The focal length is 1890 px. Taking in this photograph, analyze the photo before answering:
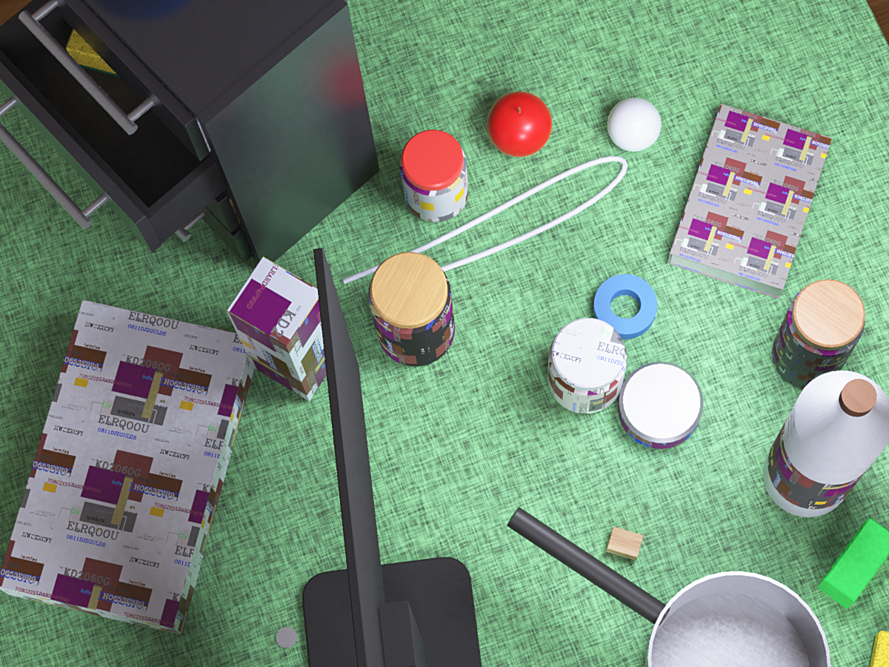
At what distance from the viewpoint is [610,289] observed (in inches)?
77.05

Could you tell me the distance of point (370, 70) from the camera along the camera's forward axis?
2.060 metres

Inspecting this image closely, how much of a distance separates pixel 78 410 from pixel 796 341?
71.6 cm

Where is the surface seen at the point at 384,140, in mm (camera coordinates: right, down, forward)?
(-65, -208, 2035)

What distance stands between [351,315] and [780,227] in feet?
1.492

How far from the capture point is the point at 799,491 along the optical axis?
181.1 cm

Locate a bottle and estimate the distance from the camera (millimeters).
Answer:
(827, 443), 1665 millimeters

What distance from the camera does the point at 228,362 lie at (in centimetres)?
191.5

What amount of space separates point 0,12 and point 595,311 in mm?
1455

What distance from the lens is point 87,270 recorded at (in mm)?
2005

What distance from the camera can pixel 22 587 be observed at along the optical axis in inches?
73.09

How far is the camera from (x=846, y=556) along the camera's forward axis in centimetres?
183.8

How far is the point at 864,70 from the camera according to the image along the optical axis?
2037 millimetres

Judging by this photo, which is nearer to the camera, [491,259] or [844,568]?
[844,568]

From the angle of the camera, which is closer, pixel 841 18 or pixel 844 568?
pixel 844 568

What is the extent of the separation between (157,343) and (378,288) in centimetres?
25.0

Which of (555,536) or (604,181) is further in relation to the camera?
(604,181)

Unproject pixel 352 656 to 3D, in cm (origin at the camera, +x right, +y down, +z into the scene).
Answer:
(-9.1, 31.9, 186.7)
